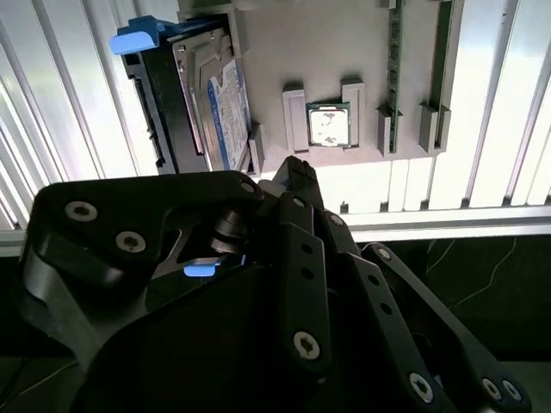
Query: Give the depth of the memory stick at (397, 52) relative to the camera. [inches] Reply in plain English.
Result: The z-distance from the camera to the memory stick at (397, 52) is 9.6 inches.
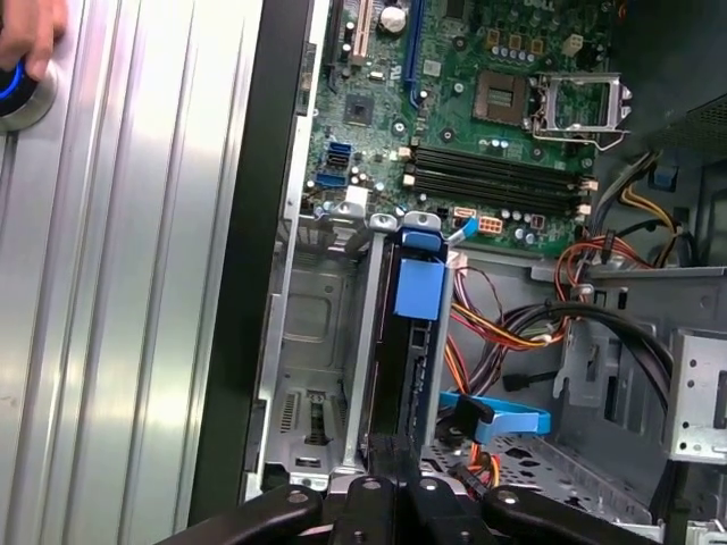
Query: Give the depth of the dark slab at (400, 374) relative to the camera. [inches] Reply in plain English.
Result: The z-distance from the camera to the dark slab at (400, 374) is 8.2 inches.
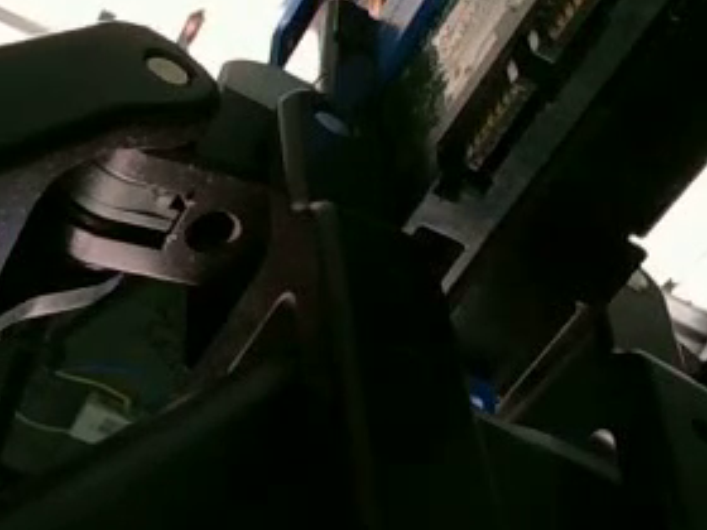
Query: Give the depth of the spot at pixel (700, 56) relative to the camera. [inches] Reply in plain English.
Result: The z-distance from the camera to the spot at pixel (700, 56) is 4.0 inches.
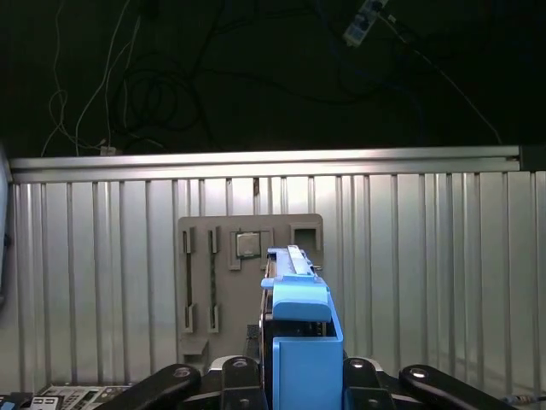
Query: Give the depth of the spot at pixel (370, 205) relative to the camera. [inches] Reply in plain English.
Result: The z-distance from the camera to the spot at pixel (370, 205) is 19.2 inches.
